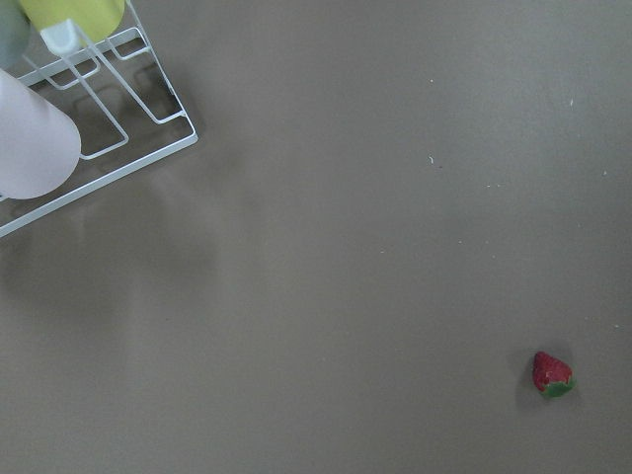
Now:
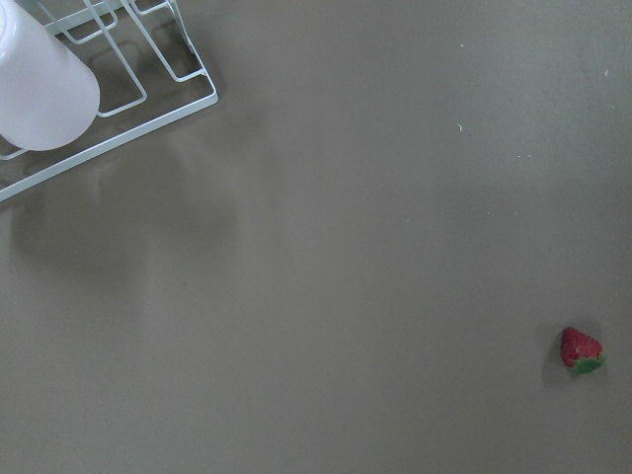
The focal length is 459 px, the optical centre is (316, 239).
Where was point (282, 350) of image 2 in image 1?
[263, 381]
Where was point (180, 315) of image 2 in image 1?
[163, 350]
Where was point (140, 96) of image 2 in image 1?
[122, 138]
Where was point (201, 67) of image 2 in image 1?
[181, 109]
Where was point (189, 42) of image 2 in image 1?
[168, 85]
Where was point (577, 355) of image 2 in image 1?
[547, 380]
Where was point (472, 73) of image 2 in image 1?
[442, 107]
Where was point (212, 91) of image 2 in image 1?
[192, 131]
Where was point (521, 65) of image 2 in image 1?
[489, 98]
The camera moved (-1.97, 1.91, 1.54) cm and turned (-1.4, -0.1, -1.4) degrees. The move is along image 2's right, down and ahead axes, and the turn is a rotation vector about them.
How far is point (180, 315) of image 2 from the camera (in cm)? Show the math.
Match in image 1: (163, 350)
Lens distortion: small
Without the rotation = (163, 350) rotated by (1.4, 0.1, 1.4) degrees = (162, 334)
Disparity in y = 334 - 315 = 19 px
Pixels from centre = 334 - 239 = 95 px
Depth = (focal length * move down - pixels from centre * move ahead) / disparity = (459 * 1.91 - 95 * 1.54) / 19 = (876.69 - 146.3) / 19 = 730.39 / 19 = 38.4 cm
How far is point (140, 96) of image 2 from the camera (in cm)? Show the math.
Match in image 1: (122, 138)
Lens distortion: small
Without the rotation = (122, 138) rotated by (1.4, 0.1, 1.4) degrees = (124, 122)
Disparity in y = 122 - 96 = 26 px
Pixels from centre = 122 - 239 = -117 px
Depth = (focal length * move down - pixels from centre * move ahead) / disparity = (459 * 1.91 - (-117) * 1.54) / 26 = (876.69 - (-180.18)) / 26 = 1056.87 / 26 = 40.6 cm
